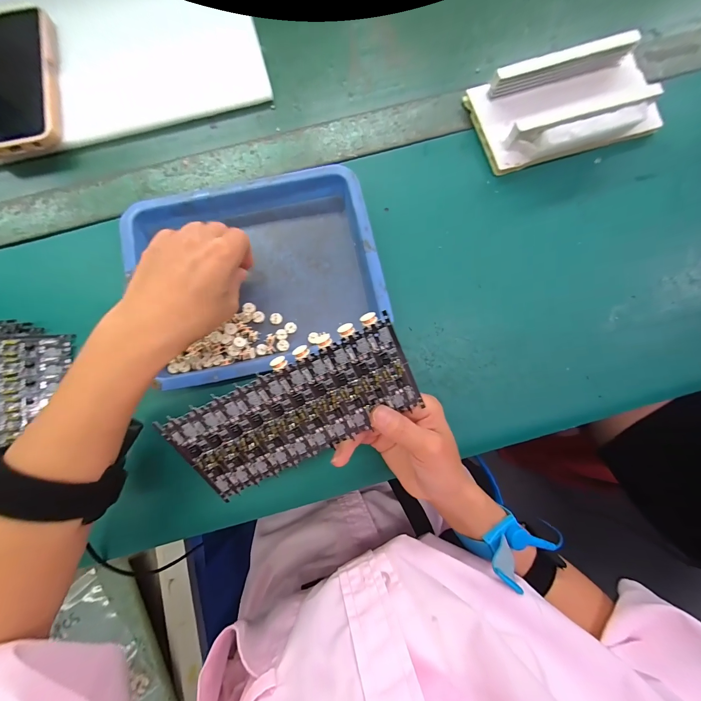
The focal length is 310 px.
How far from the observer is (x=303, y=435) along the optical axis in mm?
220

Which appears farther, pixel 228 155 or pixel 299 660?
pixel 228 155

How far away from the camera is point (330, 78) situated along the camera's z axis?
34.6 centimetres

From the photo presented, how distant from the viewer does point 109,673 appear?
0.178 m

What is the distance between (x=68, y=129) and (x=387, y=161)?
34.0 centimetres

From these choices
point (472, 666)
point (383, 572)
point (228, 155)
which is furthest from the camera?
point (228, 155)

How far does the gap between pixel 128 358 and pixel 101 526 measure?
196mm

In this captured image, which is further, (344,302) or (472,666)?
(344,302)

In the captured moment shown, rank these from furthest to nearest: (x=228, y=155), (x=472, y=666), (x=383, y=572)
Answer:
1. (x=228, y=155)
2. (x=383, y=572)
3. (x=472, y=666)

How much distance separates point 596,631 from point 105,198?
56.9cm

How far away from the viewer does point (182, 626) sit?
0.424m

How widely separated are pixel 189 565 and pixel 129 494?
0.240 m

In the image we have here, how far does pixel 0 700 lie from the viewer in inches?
5.15

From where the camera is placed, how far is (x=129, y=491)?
275 mm

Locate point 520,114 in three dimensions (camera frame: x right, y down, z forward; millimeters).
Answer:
(168, -234, 305)

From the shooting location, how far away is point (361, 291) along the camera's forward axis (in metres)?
0.289

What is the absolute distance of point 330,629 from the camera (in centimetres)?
19.0

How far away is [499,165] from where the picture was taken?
30.3cm

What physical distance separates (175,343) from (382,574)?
0.688 ft

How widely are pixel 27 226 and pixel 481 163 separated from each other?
45.7 centimetres

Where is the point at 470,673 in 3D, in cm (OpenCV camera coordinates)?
(6.5, 17.6, 16.8)

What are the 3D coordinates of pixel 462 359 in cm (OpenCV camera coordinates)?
(10.4, 0.8, 28.5)

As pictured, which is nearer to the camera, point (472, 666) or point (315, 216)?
point (472, 666)
